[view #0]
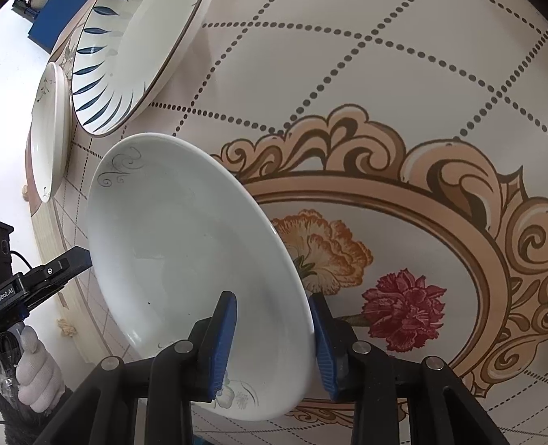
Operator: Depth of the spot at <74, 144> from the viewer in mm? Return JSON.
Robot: {"result_mm": 227}
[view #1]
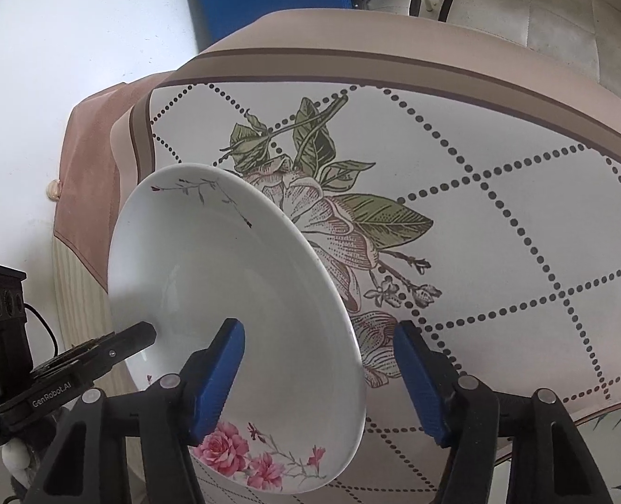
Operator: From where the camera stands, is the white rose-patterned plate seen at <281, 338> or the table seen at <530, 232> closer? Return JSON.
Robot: {"result": "table"}
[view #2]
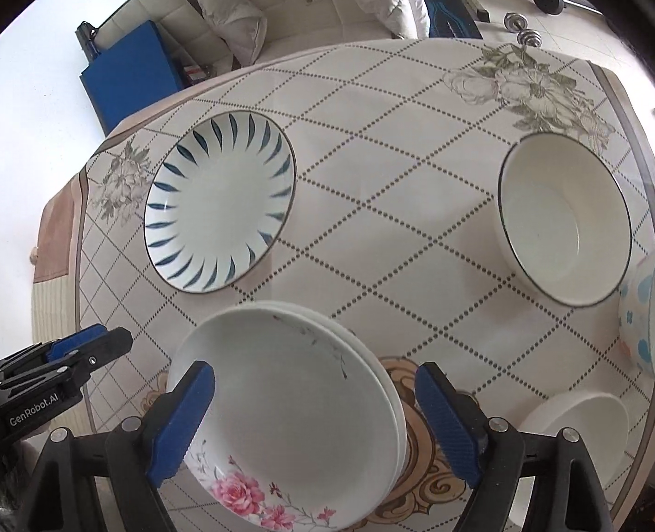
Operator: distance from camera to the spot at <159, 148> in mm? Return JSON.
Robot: {"result_mm": 316}
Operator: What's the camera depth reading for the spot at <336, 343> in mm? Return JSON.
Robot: {"result_mm": 177}
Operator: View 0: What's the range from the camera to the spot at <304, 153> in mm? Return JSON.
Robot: {"result_mm": 112}
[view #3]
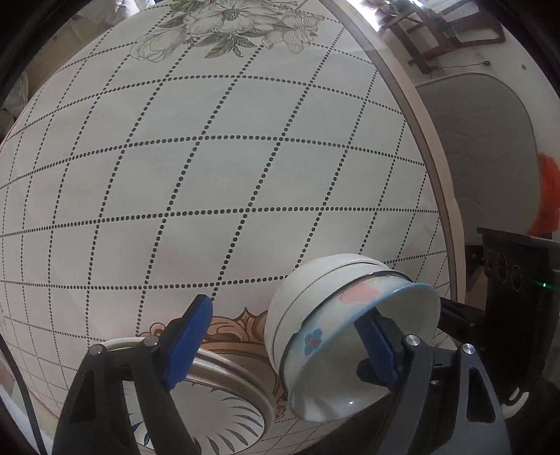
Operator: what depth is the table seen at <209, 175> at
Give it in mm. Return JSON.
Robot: {"result_mm": 150}
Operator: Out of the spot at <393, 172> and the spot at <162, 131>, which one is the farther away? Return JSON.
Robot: {"result": "spot at <393, 172>"}
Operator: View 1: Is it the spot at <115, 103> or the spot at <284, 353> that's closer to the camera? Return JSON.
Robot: {"result": "spot at <284, 353>"}
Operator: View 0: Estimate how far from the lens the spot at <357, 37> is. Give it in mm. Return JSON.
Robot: {"result_mm": 86}
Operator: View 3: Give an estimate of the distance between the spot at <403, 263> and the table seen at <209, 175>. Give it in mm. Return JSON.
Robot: {"result_mm": 226}
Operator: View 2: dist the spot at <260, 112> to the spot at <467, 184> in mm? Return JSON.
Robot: {"result_mm": 217}
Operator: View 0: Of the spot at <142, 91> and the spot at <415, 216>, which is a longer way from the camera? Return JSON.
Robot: {"result": "spot at <142, 91>"}
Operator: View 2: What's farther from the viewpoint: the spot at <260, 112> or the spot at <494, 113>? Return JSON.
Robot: {"result": "spot at <260, 112>"}
